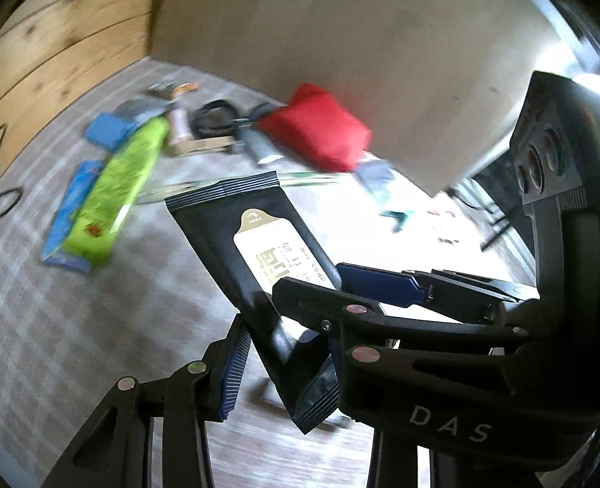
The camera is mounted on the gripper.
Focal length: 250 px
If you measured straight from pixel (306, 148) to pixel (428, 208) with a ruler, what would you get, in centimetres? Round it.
They're about 20 cm apart.
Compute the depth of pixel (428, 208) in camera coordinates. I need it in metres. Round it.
About 0.32 m.
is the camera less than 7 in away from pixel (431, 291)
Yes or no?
yes
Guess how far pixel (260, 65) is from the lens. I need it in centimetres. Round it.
That's 25 cm.
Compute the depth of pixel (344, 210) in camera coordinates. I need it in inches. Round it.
Depth: 10 in.
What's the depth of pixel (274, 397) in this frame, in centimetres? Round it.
Depth: 15 cm.
